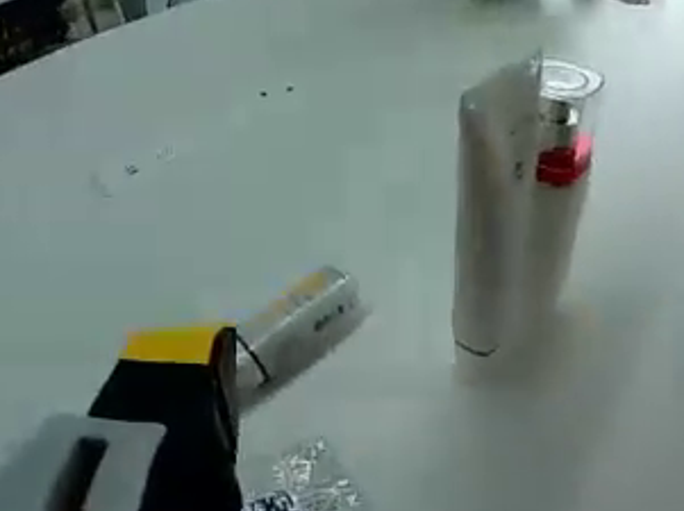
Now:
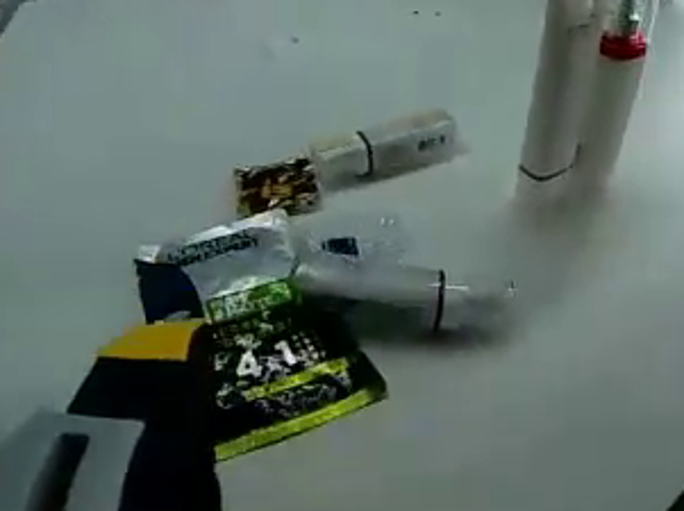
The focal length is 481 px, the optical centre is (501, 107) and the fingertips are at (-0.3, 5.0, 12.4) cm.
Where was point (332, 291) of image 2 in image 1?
out of view
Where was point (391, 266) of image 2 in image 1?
out of view
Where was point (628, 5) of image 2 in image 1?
[562, 108]
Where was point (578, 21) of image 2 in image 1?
[510, 167]
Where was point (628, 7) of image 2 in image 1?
[562, 112]
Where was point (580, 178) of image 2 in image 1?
[526, 317]
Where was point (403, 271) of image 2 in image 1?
out of view
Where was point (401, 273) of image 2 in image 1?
out of view
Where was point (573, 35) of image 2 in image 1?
[505, 187]
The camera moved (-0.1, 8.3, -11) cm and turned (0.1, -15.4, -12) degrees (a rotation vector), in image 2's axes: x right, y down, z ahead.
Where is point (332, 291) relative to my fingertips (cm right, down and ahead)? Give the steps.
In image 1: out of view, so can't triangulate
Depth ≈ 23.0 cm
Right of the camera ≈ -8.9 cm
Down from the camera ≈ 9.8 cm
From the fingertips = (right, down, depth) − fingertips = (-8.9, 9.8, 23.0) − (-0.3, 5.0, 12.4) = (-8.6, 4.8, 10.6) cm
If I closed now, would that point be between the fingertips? no
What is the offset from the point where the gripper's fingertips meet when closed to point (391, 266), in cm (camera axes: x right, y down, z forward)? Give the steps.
In image 1: out of view, so can't triangulate
Depth ≈ 25.1 cm
Right of the camera ≈ -6.1 cm
Down from the camera ≈ 8.8 cm
From the fingertips = (right, down, depth) − fingertips = (-6.1, 8.8, 25.1) − (-0.3, 5.0, 12.4) = (-5.8, 3.8, 12.7) cm
If I closed now, would that point be between the fingertips? no
